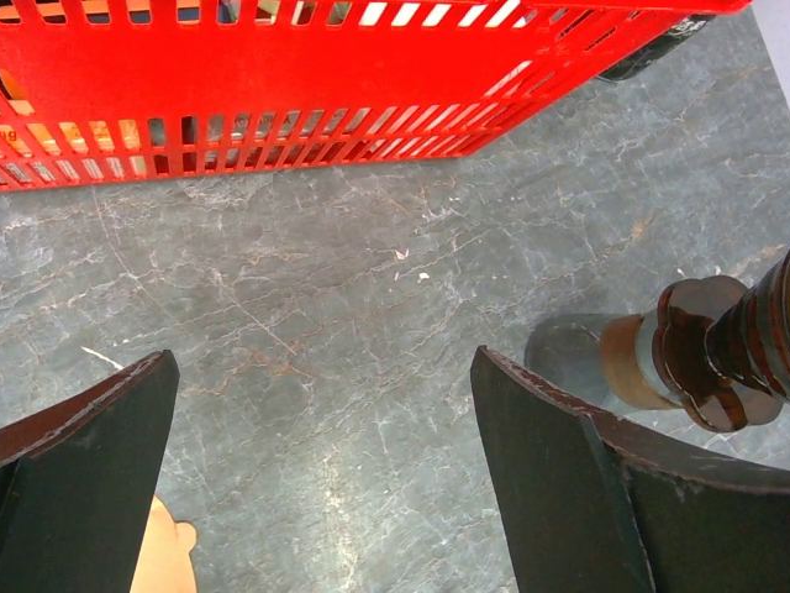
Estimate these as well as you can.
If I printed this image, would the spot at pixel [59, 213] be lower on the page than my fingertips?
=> No
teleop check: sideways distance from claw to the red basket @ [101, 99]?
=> Left by 10.8cm
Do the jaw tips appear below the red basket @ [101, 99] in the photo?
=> Yes
